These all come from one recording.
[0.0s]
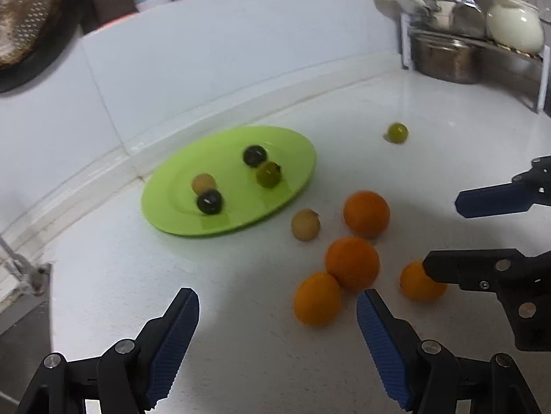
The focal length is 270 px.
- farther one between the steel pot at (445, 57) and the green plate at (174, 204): The steel pot.
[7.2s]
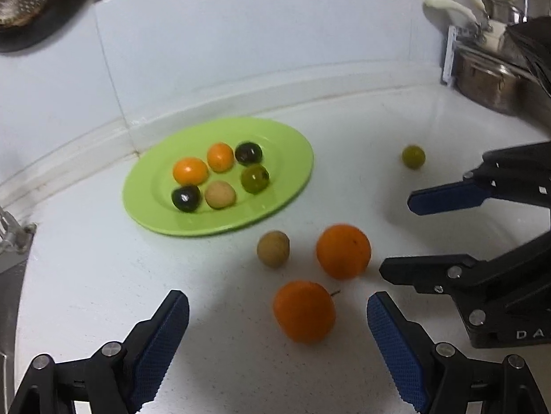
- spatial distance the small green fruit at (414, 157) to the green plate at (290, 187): 15.4 centimeters.
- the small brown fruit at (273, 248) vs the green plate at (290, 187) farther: The green plate.
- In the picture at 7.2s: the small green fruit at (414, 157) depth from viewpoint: 28.2 centimeters.
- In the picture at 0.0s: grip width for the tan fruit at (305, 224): 2.5 centimeters.
